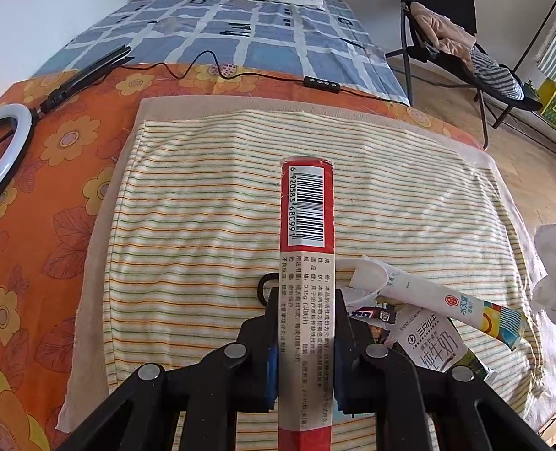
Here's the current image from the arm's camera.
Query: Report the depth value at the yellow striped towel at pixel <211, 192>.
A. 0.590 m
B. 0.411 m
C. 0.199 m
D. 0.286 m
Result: D.
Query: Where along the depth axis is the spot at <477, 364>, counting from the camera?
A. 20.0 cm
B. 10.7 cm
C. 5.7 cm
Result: A.
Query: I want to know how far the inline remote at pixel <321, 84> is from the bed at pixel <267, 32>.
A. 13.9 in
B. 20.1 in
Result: A.
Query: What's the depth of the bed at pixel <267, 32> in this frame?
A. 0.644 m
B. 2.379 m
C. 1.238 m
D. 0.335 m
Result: A.
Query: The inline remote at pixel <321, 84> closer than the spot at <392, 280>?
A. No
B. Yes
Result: A.
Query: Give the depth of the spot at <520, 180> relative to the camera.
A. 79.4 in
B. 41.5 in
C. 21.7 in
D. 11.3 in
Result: B.
